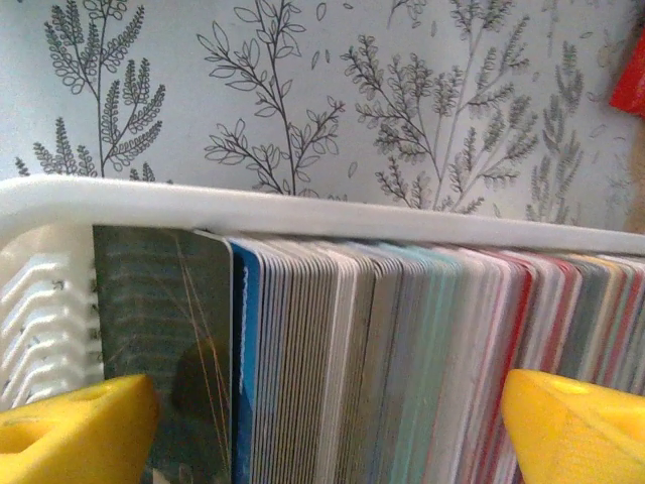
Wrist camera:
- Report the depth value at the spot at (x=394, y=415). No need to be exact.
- Approx. 9 cm
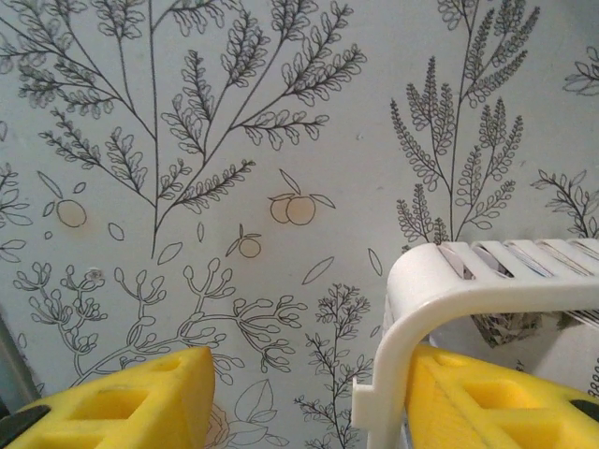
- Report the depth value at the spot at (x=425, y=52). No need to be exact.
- Approx. 9 cm
